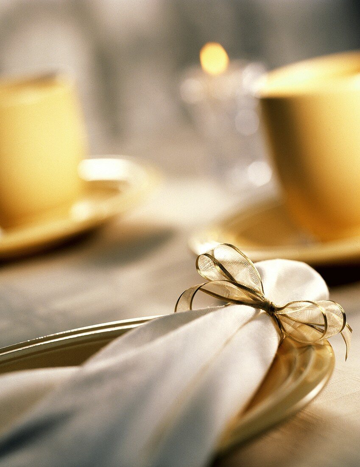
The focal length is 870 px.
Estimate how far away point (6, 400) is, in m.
0.455
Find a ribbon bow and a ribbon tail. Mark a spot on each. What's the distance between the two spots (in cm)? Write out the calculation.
Ribbon bow: pixel (250, 293), depth ≈ 49.6 cm
Ribbon tail: pixel (347, 338), depth ≈ 49.5 cm
Gap across the image ≈ 6.1 cm
Depth gap = 49.6 - 49.5 = 0.1 cm
Total distance = sqrt(gap across the image^2 + depth gap^2) = sqrt(6.1^2 + 0.1^2) = 6.1 cm
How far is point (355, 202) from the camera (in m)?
0.732
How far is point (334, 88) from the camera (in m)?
0.682
